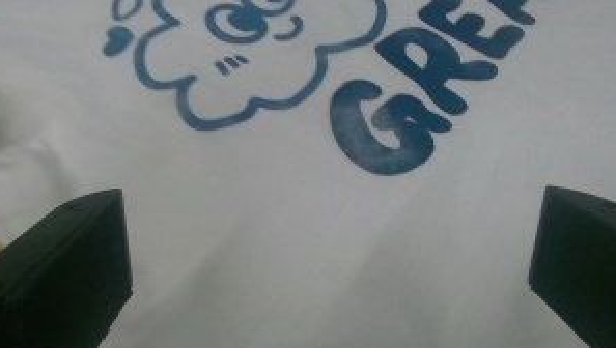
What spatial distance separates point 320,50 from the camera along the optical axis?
172 mm

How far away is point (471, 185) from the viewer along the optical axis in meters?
0.15

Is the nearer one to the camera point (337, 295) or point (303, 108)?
point (337, 295)

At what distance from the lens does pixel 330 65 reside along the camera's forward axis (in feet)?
0.55

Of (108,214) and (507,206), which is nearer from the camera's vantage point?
(108,214)

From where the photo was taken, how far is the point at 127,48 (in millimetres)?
167

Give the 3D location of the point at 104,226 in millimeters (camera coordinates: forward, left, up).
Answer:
(78, 36, -9)

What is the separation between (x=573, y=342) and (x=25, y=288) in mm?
130

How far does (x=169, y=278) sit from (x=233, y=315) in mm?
21

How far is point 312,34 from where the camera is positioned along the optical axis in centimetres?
17.6

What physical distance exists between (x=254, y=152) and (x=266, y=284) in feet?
0.15

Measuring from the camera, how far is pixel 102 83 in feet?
0.52

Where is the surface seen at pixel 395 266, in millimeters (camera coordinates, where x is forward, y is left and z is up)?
(131, -25, -27)

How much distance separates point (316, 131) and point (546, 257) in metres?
0.08

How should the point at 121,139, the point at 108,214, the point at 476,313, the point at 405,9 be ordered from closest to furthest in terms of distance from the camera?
the point at 108,214 → the point at 476,313 → the point at 121,139 → the point at 405,9

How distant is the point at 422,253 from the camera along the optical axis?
133mm

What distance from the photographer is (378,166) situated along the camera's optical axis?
147mm

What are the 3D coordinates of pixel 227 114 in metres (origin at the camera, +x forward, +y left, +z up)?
(0.154, 0.028, 0.020)

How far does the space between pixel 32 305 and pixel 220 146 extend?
93 millimetres

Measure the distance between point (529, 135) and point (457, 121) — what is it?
0.080 feet

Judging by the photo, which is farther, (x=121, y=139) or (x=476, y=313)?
(x=121, y=139)

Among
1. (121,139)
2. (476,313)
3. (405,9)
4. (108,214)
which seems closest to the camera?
(108,214)

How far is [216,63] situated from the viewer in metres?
0.17
